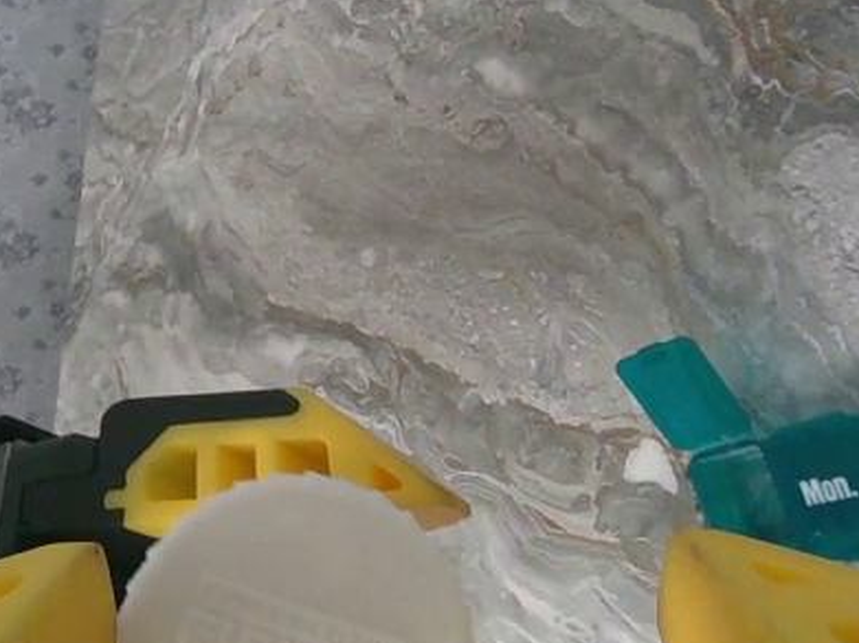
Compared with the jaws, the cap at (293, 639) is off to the left.
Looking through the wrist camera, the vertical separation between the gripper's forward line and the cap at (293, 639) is 7 millimetres down.
